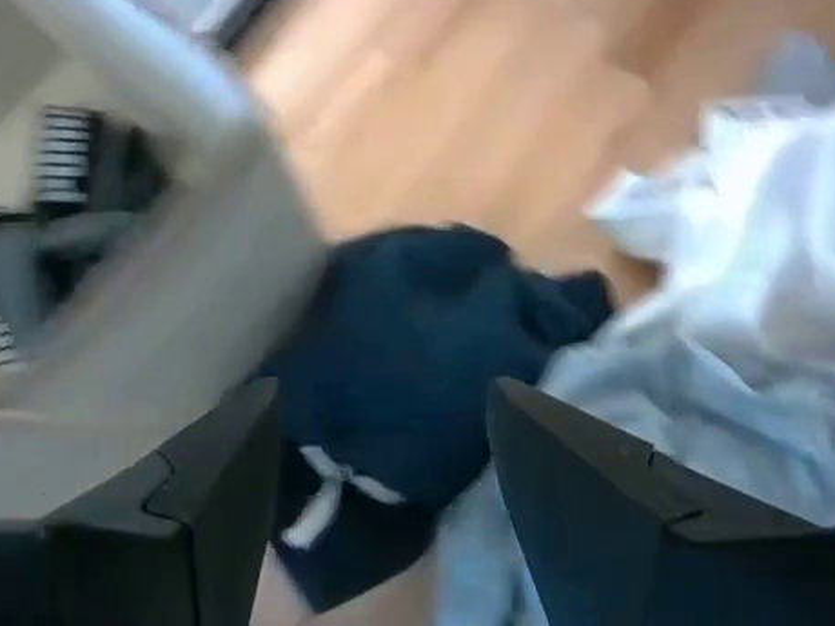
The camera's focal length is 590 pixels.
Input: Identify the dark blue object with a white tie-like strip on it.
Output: It is a navy piece of clothing with what looks like a white drawstring.
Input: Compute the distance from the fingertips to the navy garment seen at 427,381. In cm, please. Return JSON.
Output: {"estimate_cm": 18.7}
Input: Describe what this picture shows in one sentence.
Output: A blurry view past two dark gripper fingers shows a navy garment and pale, crumpled fabric on a wood-look surface, beside a light-coloured container with dark and striped cloth in it.
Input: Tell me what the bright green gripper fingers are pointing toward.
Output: The fingers are black, not green; they point toward navy fabric.
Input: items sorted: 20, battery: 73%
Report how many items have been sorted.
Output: 20 items have been sorted.
